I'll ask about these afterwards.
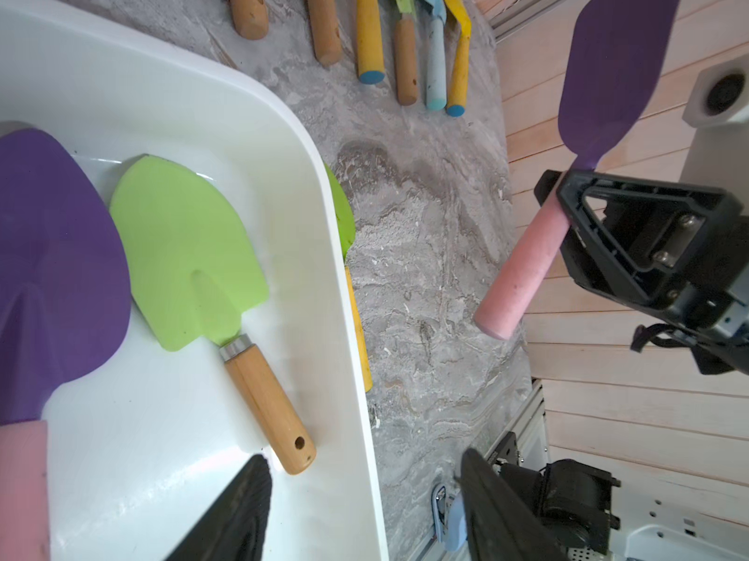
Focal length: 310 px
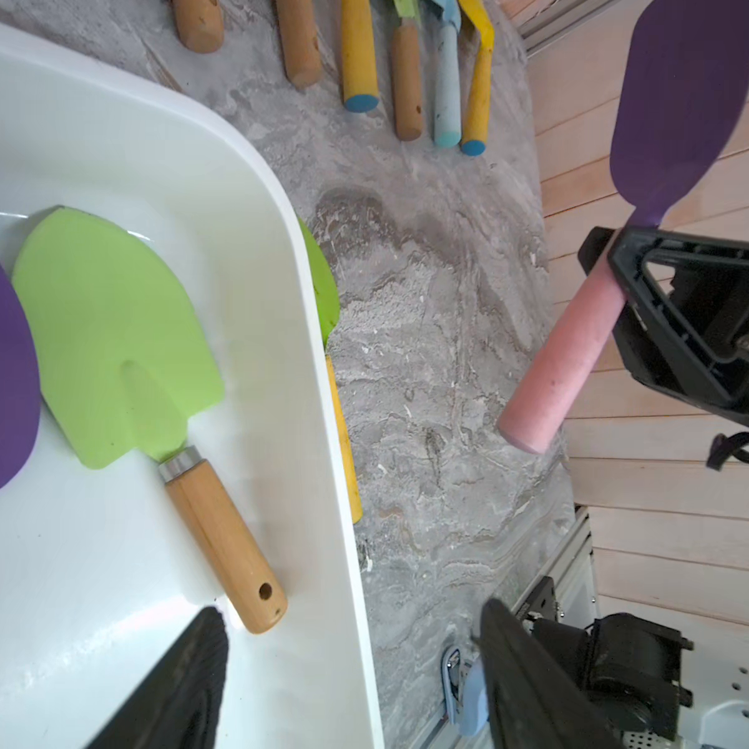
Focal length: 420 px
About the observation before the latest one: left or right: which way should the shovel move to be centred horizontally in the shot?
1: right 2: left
1: right
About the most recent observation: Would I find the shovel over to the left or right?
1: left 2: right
1: left
